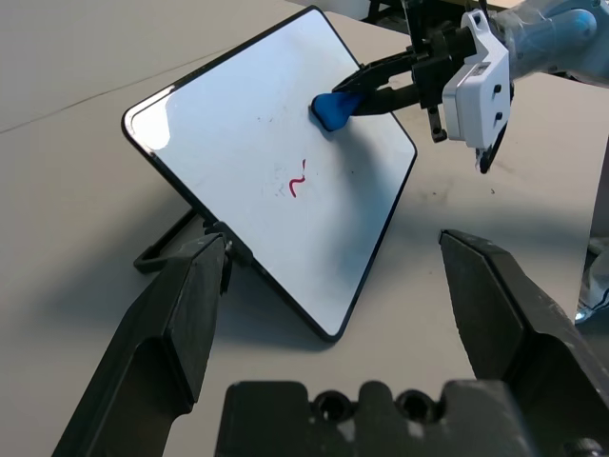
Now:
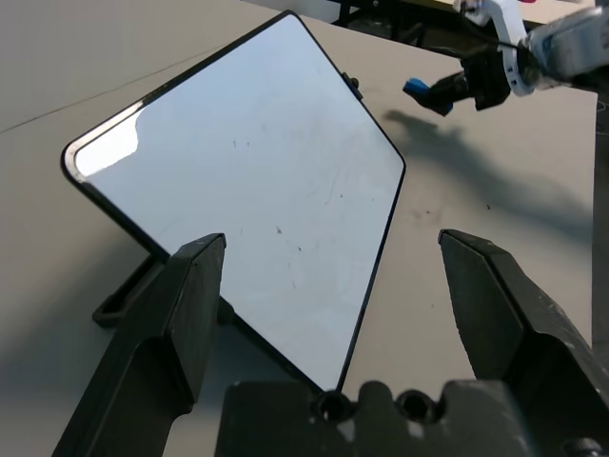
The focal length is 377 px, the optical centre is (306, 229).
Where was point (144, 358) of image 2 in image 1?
on the gripper
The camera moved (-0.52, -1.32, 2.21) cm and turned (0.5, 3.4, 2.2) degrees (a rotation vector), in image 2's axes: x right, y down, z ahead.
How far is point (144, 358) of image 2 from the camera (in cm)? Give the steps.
Same point in image 1: it moves with the camera, so can't triangulate
Depth ≈ 6.3 cm
